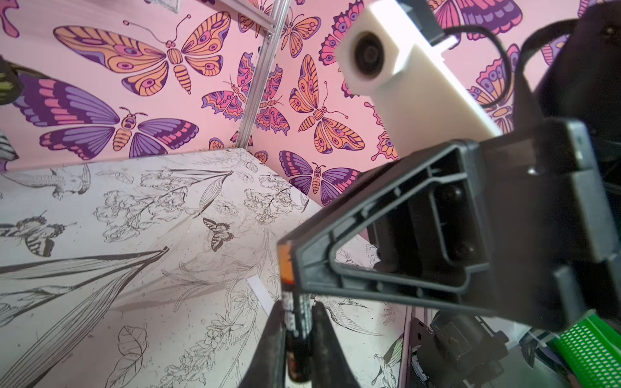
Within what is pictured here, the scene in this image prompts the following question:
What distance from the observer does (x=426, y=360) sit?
1.218 feet

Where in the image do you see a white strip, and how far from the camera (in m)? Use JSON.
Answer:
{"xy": [260, 293], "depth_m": 0.390}

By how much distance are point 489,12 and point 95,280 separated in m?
0.864

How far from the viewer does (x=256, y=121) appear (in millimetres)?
847

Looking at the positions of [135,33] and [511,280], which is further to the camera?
[135,33]

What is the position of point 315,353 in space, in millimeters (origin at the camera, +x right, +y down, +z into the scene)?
(5, 49, 70)

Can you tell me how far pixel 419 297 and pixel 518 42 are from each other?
655 mm

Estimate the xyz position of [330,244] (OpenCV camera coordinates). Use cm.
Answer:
(1.1, 1.8, 7.6)

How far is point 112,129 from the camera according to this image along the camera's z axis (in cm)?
50.7

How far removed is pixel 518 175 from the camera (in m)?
0.083

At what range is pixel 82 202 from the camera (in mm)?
391

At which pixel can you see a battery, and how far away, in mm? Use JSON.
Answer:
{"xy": [298, 332], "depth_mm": 74}

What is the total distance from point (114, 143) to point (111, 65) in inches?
6.50

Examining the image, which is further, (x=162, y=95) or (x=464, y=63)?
(x=162, y=95)

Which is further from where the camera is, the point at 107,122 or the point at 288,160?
the point at 288,160

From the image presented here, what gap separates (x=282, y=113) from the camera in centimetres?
78.0

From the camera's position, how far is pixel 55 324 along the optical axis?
25.2cm

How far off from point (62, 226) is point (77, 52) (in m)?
0.302

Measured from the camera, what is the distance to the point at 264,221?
21.85 inches
